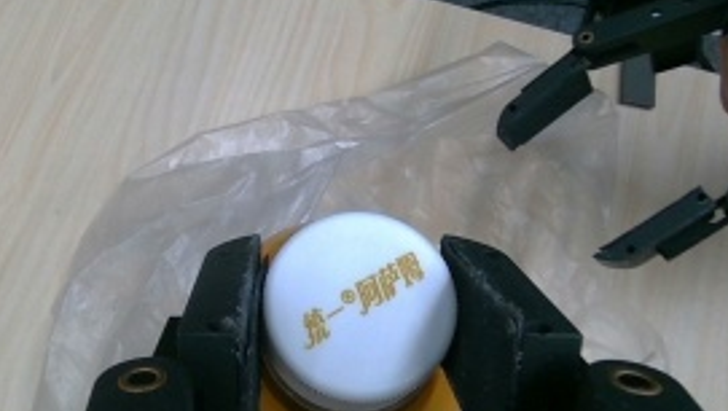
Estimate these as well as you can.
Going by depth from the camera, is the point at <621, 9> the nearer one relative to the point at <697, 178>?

Yes.

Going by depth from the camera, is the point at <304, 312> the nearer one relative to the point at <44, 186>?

Yes.

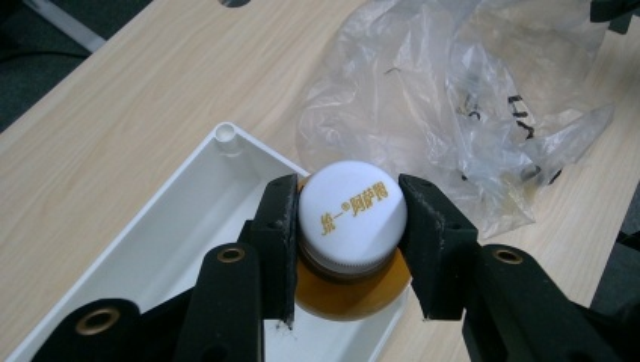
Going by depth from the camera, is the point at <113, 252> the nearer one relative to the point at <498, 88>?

Yes.

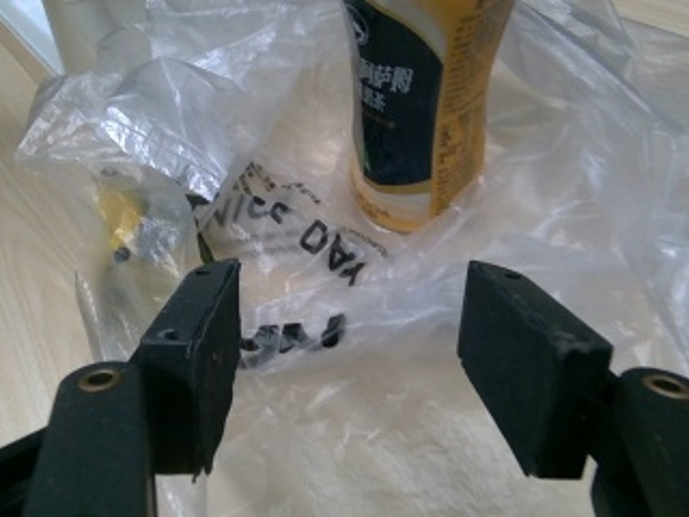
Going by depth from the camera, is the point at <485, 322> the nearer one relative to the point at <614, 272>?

Yes.

